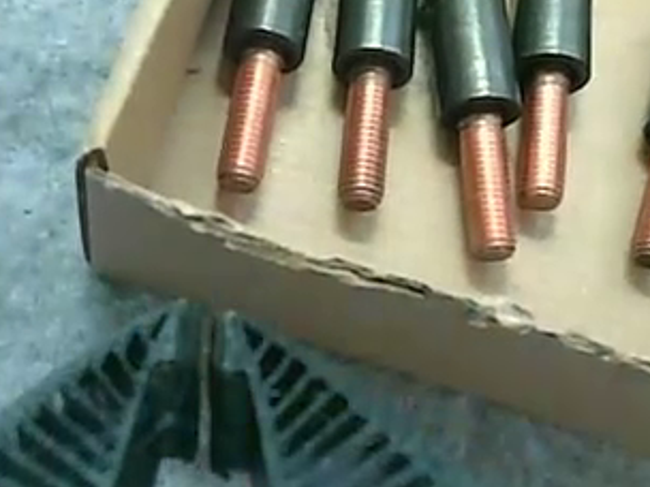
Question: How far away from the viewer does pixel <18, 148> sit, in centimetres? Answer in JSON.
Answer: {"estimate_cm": 19.6}

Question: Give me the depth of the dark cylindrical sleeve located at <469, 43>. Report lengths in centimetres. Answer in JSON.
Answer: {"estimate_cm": 20.8}

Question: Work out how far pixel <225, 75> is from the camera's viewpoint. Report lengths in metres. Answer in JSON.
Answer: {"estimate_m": 0.209}

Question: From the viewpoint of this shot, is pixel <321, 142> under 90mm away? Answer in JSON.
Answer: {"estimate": false}

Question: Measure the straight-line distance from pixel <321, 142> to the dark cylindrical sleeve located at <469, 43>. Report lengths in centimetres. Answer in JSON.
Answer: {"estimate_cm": 3.8}

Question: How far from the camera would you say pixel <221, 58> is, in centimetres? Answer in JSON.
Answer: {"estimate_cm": 21.0}

